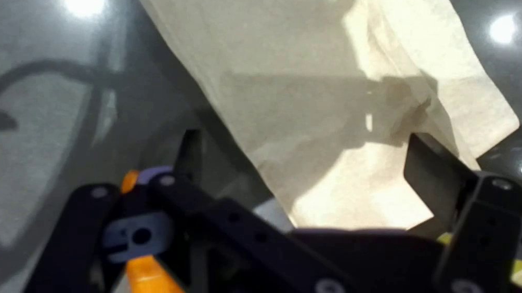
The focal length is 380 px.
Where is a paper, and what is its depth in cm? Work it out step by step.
Location: (262, 38)
Edge pixels: (232, 138), (450, 2)
Apparent span = √((450 - 232)² + (138 - 2)²) = 257 px
Real span ≈ 12.8 cm
Depth = focal length × real span / apparent span = 380 × 12.8 / 257 = 18.9 cm
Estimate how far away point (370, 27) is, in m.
0.19
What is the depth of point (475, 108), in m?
0.19
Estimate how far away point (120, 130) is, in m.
0.19
